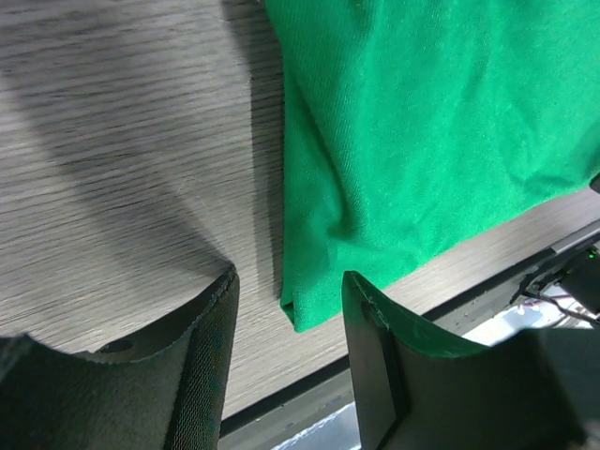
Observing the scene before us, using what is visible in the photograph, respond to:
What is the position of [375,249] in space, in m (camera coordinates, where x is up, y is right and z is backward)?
(-0.010, 0.033, -0.161)

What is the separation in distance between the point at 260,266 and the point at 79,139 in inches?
3.45

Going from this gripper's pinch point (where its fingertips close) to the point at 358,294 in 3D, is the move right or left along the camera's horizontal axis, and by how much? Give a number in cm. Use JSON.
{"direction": "right", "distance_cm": 2.1}

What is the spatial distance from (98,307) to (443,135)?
0.141 meters

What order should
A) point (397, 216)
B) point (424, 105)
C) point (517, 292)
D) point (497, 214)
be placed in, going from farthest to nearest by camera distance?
point (517, 292) > point (497, 214) > point (397, 216) > point (424, 105)

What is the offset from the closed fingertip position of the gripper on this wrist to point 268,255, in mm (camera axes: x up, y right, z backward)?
(6, -10, -5)

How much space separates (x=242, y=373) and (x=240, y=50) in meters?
0.189

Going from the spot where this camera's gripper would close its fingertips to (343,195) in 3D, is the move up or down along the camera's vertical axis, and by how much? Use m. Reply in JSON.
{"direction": "up", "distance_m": 0.029}

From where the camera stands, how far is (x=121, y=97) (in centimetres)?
8.4

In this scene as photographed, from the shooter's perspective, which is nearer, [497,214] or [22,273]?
[22,273]

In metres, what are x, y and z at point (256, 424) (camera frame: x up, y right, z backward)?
(-0.162, -0.036, -0.300)

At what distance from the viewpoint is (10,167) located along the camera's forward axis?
8.2 centimetres

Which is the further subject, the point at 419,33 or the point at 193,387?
the point at 419,33

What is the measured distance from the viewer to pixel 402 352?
6.6 cm

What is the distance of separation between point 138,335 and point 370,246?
0.101m

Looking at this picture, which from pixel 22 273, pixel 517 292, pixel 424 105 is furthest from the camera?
pixel 517 292

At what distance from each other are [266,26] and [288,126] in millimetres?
28

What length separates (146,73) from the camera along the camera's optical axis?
0.272 ft

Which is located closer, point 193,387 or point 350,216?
point 193,387

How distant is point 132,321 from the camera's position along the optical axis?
0.459 feet

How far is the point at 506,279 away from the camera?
0.397 metres

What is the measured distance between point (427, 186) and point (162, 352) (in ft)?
0.418

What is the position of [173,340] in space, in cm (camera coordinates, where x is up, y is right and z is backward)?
(-2.4, -2.7, -7.7)

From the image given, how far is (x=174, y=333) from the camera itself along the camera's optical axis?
82mm

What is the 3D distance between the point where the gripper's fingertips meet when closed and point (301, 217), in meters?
0.027

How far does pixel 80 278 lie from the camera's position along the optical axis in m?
0.114

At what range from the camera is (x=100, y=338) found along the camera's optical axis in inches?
5.40
